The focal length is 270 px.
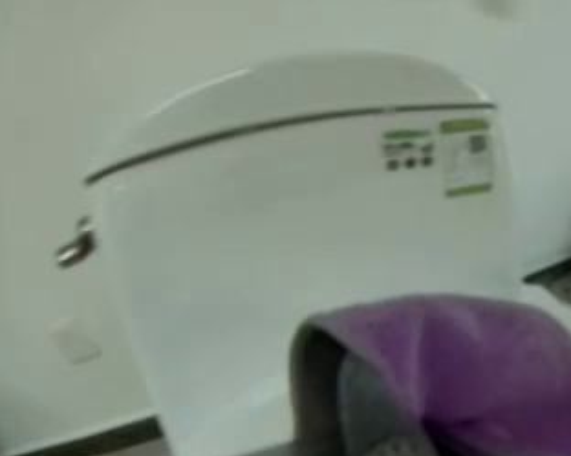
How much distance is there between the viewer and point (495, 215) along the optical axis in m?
0.220

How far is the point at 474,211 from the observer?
0.223 metres

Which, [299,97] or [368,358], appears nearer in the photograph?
[368,358]

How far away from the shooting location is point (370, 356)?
88 mm

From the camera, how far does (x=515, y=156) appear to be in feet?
1.736

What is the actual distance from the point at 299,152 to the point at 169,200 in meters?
0.099

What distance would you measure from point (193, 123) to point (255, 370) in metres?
0.194

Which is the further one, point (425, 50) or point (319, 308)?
point (425, 50)

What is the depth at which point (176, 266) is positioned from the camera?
212mm

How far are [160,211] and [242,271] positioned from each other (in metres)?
0.073

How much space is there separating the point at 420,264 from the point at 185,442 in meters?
0.267

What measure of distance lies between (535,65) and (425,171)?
61.8cm

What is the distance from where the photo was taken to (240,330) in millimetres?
219

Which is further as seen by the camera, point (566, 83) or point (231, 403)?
point (566, 83)

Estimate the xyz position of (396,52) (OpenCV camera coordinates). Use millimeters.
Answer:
(173, -332, 455)

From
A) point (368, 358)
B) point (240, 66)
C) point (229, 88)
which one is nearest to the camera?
point (368, 358)

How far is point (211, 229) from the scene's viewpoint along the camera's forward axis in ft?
0.700

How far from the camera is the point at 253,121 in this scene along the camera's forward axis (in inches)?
8.33

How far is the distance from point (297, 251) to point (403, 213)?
0.318ft

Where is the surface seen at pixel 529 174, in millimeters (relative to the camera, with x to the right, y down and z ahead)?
(618, -181, 545)

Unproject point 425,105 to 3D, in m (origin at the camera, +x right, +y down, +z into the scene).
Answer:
(0.110, -0.111, 0.213)

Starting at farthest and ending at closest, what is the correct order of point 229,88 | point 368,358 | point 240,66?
1. point 240,66
2. point 229,88
3. point 368,358

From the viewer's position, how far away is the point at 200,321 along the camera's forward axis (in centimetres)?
21.6
